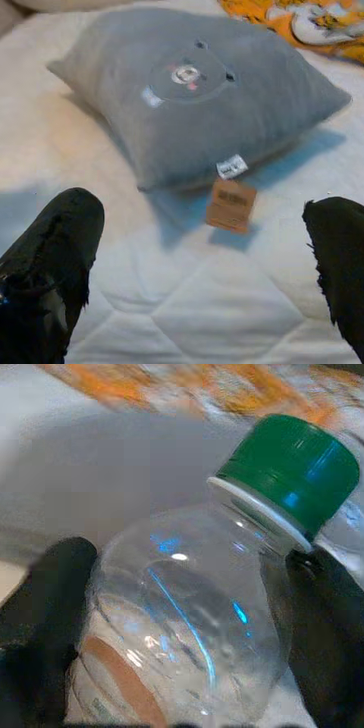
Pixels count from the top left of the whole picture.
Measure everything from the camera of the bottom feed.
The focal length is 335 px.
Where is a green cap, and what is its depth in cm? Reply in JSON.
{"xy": [293, 470], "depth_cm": 7.4}
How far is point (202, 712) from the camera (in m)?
0.086
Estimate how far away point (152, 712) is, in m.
0.084
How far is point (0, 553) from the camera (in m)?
0.343
